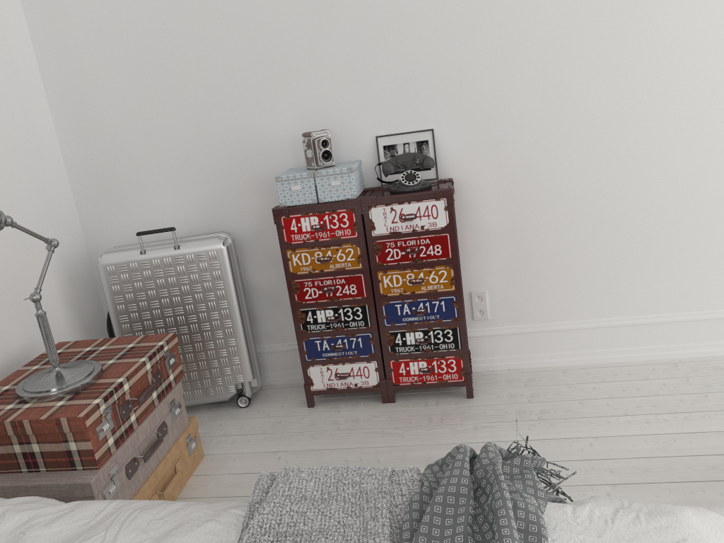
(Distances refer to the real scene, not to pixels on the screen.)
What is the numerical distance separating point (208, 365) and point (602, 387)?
176 centimetres

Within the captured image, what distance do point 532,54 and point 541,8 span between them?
174mm

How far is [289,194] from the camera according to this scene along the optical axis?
8.57ft

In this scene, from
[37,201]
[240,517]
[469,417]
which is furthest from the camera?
[37,201]

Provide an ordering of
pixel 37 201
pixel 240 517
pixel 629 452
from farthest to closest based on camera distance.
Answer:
pixel 37 201 > pixel 629 452 > pixel 240 517

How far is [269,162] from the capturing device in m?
2.86

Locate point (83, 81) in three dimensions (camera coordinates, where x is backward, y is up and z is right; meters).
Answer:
(-2.88, 0.87, -1.28)

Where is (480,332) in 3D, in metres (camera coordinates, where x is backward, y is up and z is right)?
(-2.95, -0.29, 0.56)

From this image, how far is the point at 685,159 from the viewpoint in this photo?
261cm

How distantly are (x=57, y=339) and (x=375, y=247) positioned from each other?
59.4 inches

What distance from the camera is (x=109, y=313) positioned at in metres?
2.83

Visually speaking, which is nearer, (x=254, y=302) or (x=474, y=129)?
(x=474, y=129)

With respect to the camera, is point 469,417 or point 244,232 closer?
point 469,417

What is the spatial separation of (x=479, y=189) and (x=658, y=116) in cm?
78

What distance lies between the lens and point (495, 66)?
2612 mm

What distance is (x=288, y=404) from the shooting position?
2.94 meters

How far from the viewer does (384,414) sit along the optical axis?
2.72 meters

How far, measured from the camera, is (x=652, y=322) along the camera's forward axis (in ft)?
9.25

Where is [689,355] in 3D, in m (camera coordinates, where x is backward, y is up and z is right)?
(-2.83, -0.38, 1.48)

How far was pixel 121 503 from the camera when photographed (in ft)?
4.87

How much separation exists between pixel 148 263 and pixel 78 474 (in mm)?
1087

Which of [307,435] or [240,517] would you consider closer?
[240,517]

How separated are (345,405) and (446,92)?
1449mm
